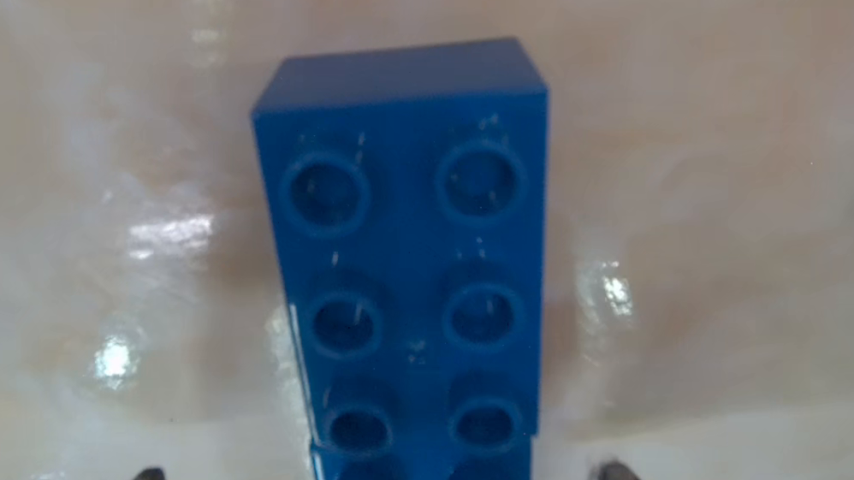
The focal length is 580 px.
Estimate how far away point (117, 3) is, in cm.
7.8
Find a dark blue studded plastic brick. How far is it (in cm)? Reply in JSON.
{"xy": [403, 140], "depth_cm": 6.2}
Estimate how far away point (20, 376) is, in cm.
10.6
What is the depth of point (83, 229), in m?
0.092
